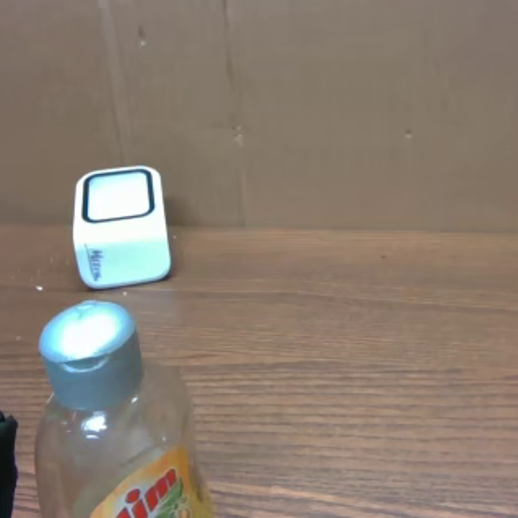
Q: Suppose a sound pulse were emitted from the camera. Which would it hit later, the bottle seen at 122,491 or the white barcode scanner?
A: The white barcode scanner.
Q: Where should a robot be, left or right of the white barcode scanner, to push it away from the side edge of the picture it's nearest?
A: Left.
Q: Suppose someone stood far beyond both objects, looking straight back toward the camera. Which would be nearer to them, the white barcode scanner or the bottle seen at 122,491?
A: The white barcode scanner.
